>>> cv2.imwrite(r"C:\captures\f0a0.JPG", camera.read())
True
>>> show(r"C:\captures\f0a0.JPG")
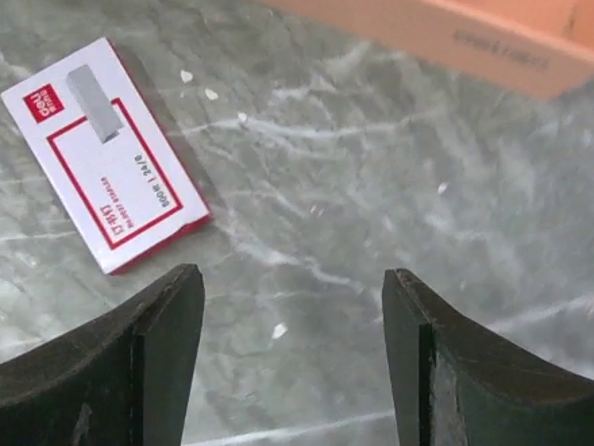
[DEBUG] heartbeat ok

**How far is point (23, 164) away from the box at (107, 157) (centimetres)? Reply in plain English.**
From point (23, 164) to the box at (107, 157) it is 3.2cm.

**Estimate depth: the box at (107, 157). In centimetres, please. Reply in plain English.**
In this image, the depth of the box at (107, 157) is roughly 19.1cm.

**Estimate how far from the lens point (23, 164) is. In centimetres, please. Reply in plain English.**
Point (23, 164) appears at a camera distance of 20.0cm.

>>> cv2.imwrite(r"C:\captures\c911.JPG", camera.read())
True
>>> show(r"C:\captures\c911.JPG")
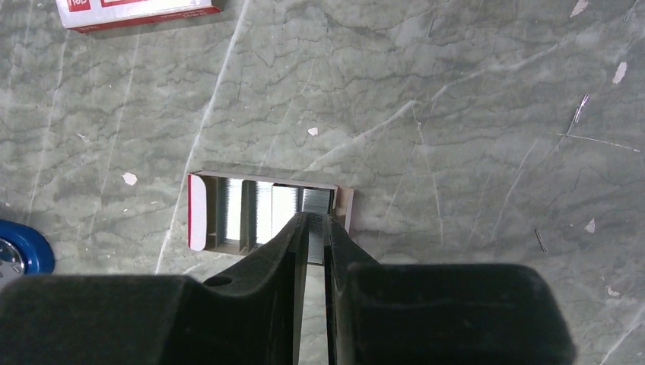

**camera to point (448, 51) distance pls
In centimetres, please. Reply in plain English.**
Point (448, 51) is at a depth of 13.8cm.

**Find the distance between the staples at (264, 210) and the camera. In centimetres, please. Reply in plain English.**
The staples at (264, 210) lie at roughly 15.9cm from the camera.

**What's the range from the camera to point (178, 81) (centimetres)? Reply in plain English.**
Point (178, 81) lies at roughly 15.3cm from the camera.

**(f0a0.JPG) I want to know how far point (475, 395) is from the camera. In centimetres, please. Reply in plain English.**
Relative to the camera, point (475, 395) sits at a depth of 6.6cm.

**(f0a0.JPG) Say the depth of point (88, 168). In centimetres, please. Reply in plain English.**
In camera coordinates, point (88, 168) has a depth of 19.0cm.

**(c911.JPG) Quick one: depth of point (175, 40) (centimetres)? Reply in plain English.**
The camera is separated from point (175, 40) by 14.8cm.

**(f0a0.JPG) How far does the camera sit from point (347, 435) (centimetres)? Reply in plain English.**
The depth at point (347, 435) is 19.9cm.

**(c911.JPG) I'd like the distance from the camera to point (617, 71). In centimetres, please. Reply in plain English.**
The distance between the lens and point (617, 71) is 13.3cm.

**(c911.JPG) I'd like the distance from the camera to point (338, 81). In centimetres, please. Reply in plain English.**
The distance between the lens and point (338, 81) is 14.5cm.

